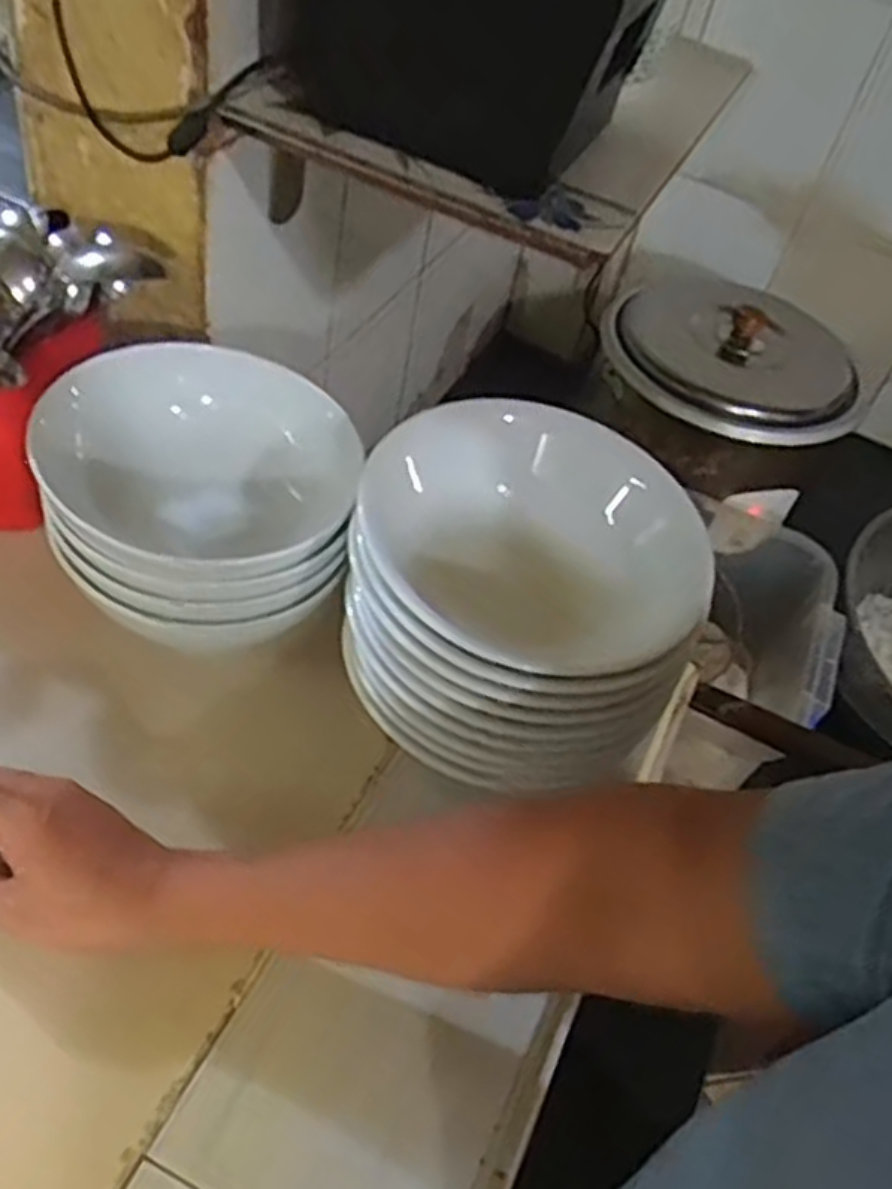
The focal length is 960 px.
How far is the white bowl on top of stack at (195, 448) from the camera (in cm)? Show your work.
Edges: (27, 457), (364, 457)
Actual size ~ 21.2 cm
Size in the image = 364 - 27 = 337 px
Depth = focal length * actual size / size in the image = 960 * 21.2 / 337 = 60.4 cm
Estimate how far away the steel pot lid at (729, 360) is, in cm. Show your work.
Edges: (602, 316), (859, 403)
Actual size ~ 30.4 cm
Size in the image = sqrt((859 - 602)**2 + (403 - 316)**2) = 271 px
Depth = focal length * actual size / size in the image = 960 * 30.4 / 271 = 107.7 cm
